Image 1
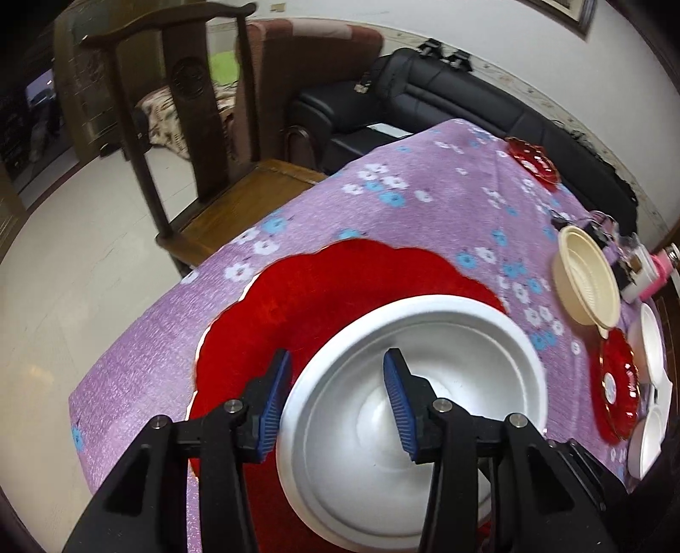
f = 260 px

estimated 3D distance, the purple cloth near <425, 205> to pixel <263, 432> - 0.262 m
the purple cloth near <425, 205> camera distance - 0.263 m
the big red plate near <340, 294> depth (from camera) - 0.165 m
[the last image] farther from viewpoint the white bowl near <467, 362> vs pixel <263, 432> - the white bowl near <467, 362>
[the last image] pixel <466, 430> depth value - 0.065 m
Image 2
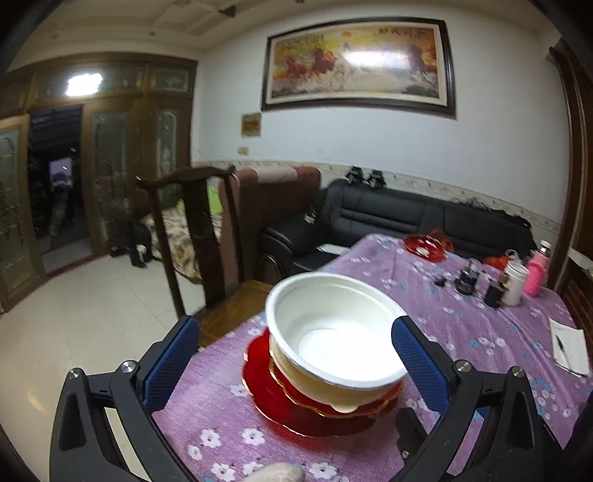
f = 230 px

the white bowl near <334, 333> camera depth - 0.246 m
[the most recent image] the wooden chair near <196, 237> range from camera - 0.734 m
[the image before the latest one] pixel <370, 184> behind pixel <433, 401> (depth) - 0.177 m
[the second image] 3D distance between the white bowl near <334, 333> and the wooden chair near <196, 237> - 0.637 m
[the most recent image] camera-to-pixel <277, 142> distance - 2.195 m
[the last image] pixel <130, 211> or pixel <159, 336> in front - pixel <159, 336>
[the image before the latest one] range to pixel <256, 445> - 0.067 m
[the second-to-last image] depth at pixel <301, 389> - 0.103 m
